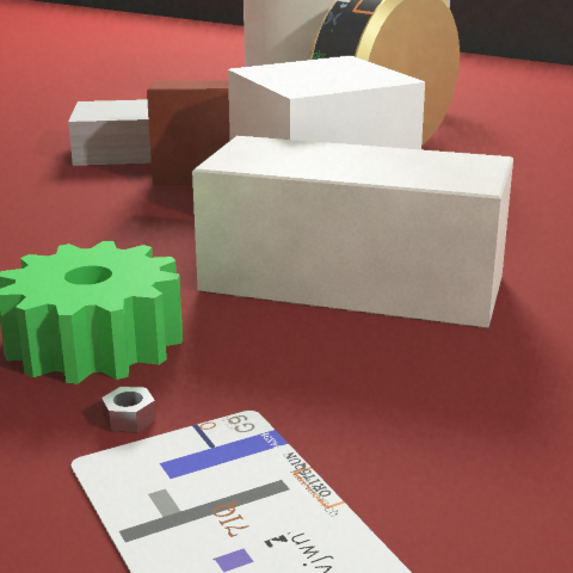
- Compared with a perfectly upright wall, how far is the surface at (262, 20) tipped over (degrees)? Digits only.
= 0
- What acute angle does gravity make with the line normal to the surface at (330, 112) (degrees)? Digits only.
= 90
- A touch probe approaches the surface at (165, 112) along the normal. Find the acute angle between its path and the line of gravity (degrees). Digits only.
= 90
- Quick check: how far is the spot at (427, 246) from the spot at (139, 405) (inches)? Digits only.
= 4.3
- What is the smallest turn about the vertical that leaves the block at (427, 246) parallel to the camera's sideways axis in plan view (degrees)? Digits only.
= 17
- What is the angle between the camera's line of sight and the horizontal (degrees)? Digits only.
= 24
